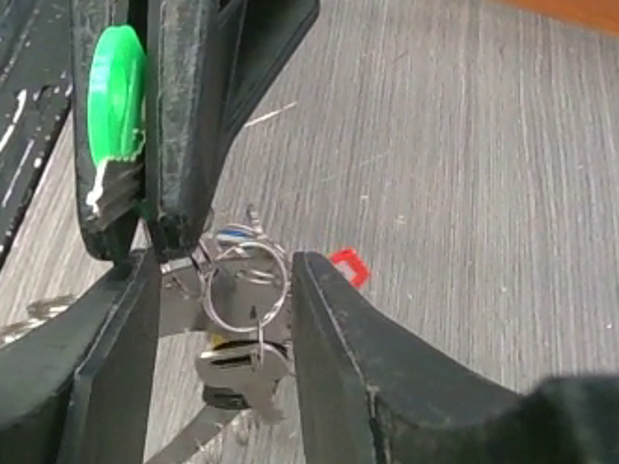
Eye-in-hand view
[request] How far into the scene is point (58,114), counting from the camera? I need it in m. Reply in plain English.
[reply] Point (58,114) sits 0.408 m from the camera.
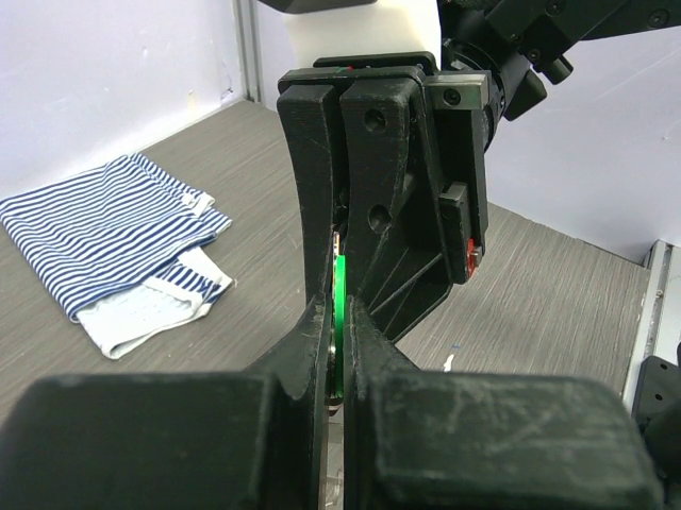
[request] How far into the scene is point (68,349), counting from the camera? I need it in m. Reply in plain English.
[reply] Point (68,349) sits 0.407 m from the camera.
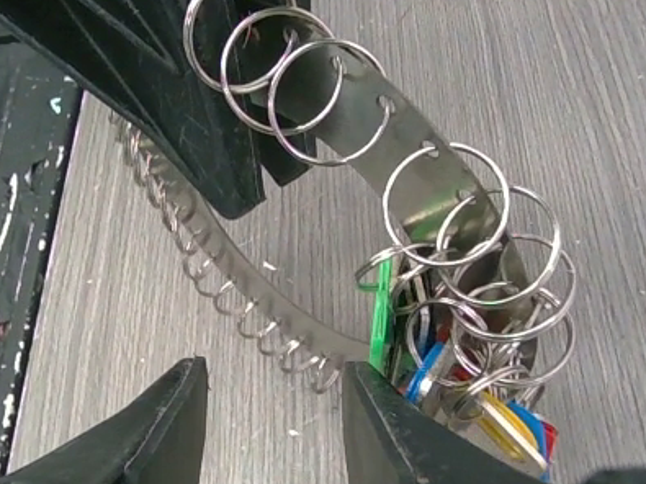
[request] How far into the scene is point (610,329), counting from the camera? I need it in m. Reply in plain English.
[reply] Point (610,329) sits 0.262 m from the camera.
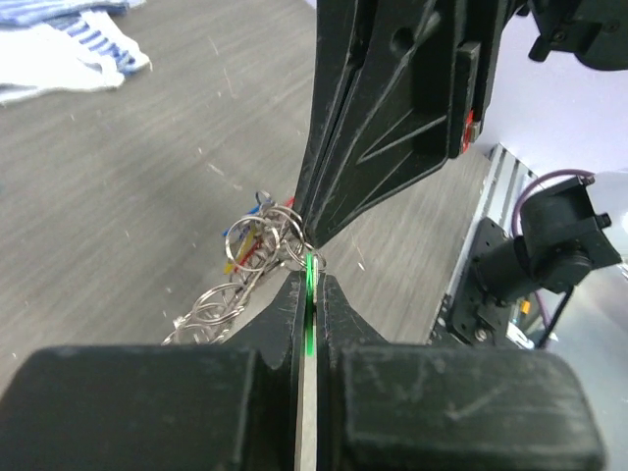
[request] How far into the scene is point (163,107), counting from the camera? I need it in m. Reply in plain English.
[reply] Point (163,107) sits 0.375 m from the camera.
